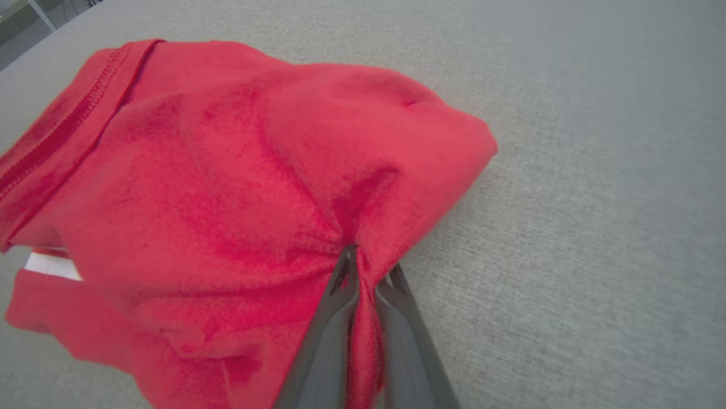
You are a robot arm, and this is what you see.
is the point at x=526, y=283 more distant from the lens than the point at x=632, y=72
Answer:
no
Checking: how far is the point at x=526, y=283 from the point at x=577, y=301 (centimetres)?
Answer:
approximately 1.8 cm
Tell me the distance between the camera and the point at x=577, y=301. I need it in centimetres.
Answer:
approximately 10.3 cm
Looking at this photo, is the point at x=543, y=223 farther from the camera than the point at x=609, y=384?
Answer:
yes
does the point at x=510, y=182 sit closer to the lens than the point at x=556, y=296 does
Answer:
no
